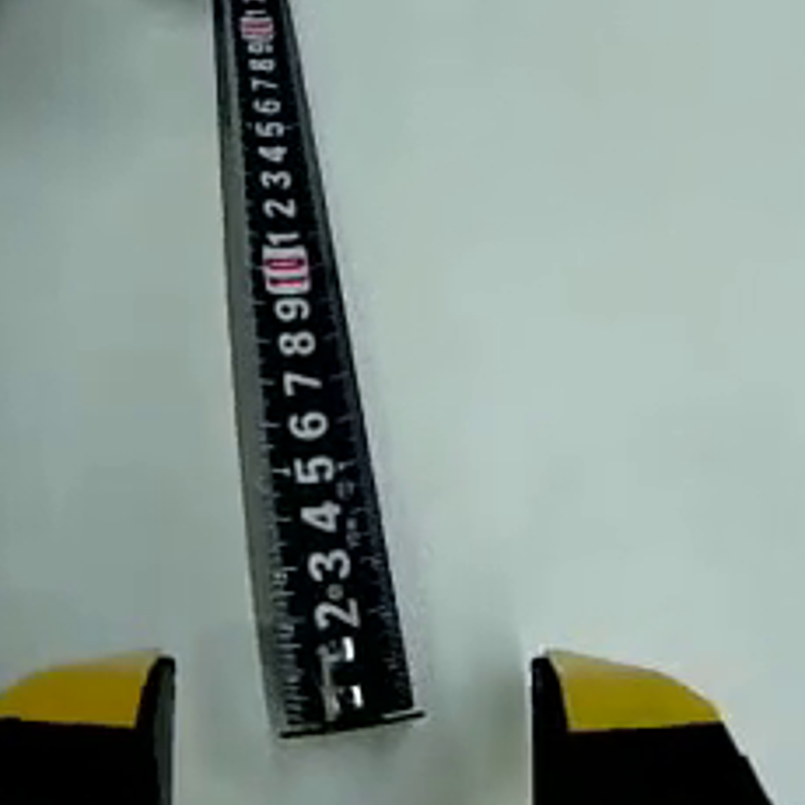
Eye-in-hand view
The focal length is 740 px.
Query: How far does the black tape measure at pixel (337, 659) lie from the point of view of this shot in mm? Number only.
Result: 125
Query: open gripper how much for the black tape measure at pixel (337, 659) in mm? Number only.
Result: 26
